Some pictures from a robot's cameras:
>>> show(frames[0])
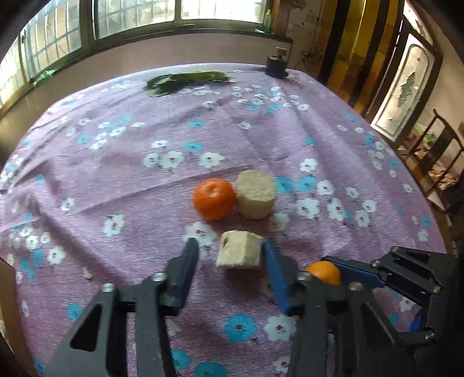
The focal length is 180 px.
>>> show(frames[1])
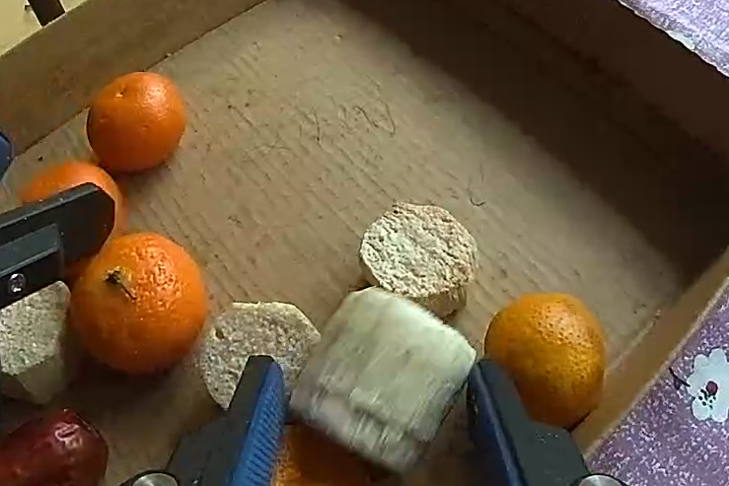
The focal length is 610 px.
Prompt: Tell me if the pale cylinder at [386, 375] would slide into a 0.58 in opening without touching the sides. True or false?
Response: False

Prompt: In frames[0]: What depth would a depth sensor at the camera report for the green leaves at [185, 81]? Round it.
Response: 12 in

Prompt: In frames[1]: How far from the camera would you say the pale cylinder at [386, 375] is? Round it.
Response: 5 in

